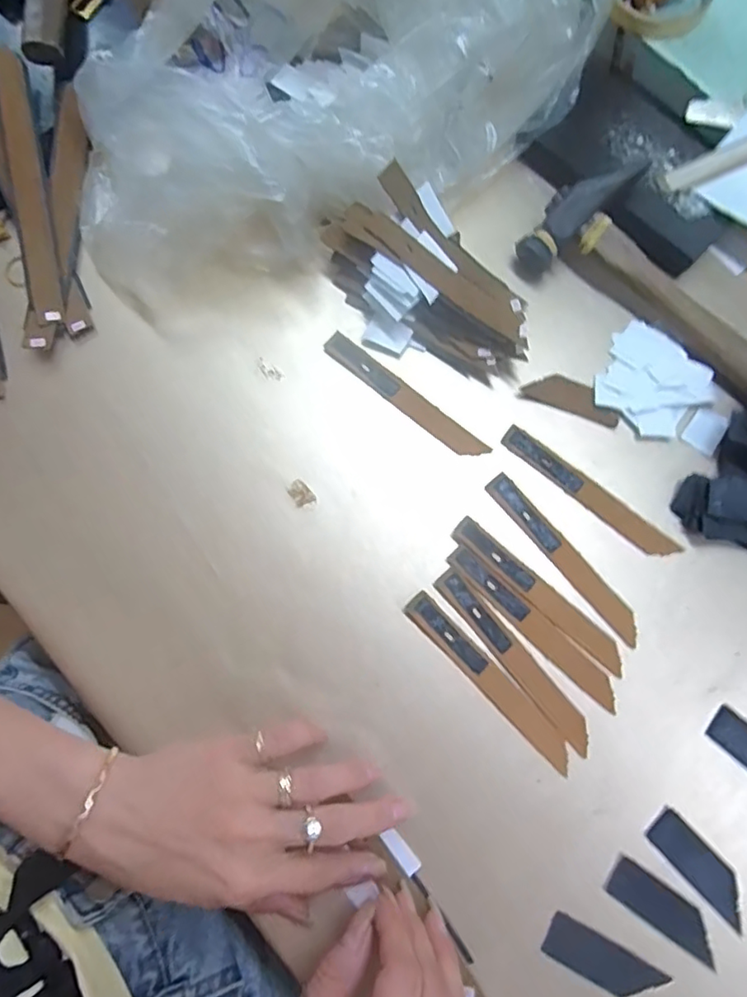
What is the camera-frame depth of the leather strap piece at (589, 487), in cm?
35.8
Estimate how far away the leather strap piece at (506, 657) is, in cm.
33.4
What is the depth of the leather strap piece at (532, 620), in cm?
33.8
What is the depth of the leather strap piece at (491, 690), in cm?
33.1
